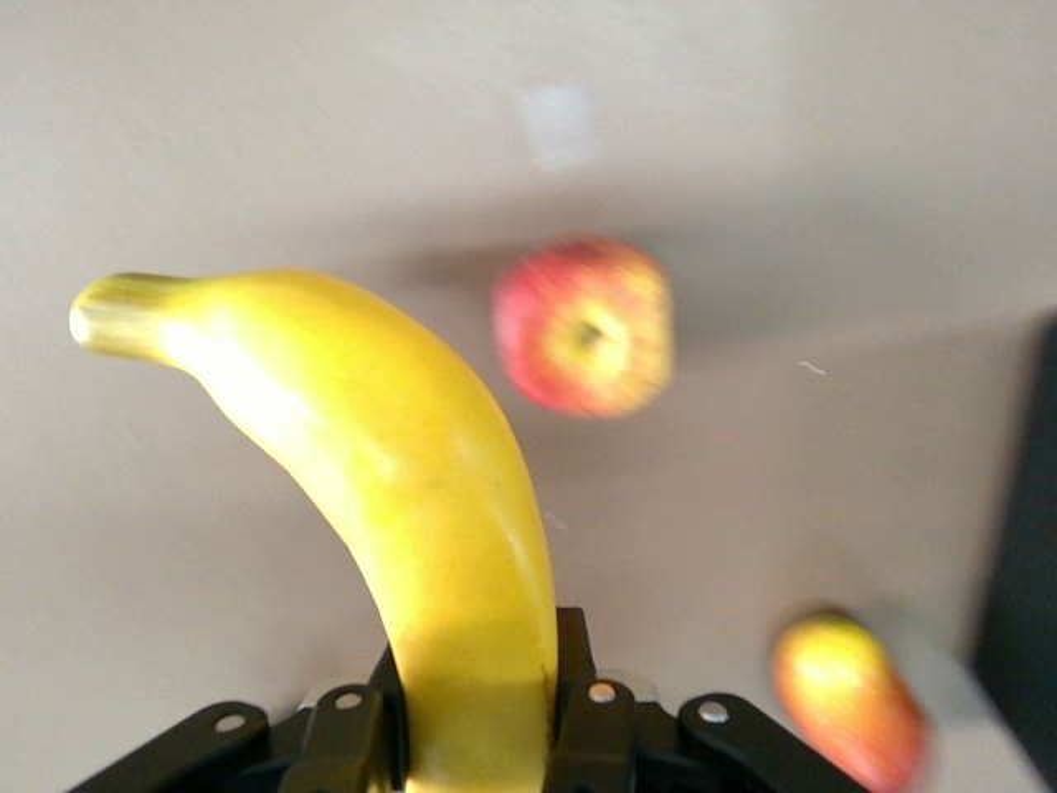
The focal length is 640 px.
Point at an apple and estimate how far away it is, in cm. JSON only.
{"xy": [582, 309], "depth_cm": 22.7}
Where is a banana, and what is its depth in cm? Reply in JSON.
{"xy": [360, 403], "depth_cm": 11.0}
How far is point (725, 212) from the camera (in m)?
0.270
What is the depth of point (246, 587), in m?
0.348
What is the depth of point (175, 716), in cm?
38.7
